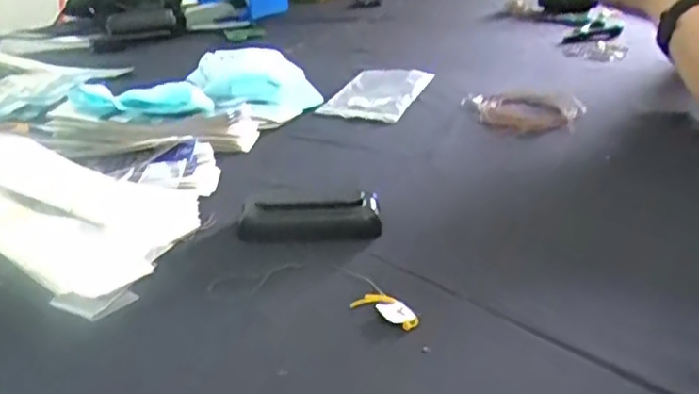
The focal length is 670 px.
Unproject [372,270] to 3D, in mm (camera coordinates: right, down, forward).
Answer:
(16, 51, 467)

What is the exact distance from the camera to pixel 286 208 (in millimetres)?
517

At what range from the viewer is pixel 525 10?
1.316 metres

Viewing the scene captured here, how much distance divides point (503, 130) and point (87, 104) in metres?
0.446

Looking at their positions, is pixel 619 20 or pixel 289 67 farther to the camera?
pixel 619 20

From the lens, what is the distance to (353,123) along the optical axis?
0.743m

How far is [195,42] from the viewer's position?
3.613 feet

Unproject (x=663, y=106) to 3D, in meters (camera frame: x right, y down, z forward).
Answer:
(0.368, -0.105, 0.782)

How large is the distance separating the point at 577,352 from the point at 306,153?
0.375m

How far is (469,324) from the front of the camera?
1.363 feet

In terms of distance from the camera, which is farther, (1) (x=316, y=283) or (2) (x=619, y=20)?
(2) (x=619, y=20)

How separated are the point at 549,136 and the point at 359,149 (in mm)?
202

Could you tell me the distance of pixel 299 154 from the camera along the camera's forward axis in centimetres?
68.1

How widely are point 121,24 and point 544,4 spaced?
74.7cm

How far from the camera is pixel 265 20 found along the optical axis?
1307 millimetres

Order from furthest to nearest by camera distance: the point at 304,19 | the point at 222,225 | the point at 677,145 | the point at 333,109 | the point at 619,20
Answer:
the point at 304,19 → the point at 619,20 → the point at 333,109 → the point at 677,145 → the point at 222,225

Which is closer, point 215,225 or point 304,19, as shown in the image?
point 215,225

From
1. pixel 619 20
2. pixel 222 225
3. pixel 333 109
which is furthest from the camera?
pixel 619 20

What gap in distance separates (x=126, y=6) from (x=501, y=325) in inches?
40.77

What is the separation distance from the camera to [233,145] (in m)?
0.674

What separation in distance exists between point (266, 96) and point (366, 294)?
427mm

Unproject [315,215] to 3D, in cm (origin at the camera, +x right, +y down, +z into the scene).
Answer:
(-2.6, 1.4, 50.6)

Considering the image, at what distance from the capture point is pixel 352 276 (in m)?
0.465
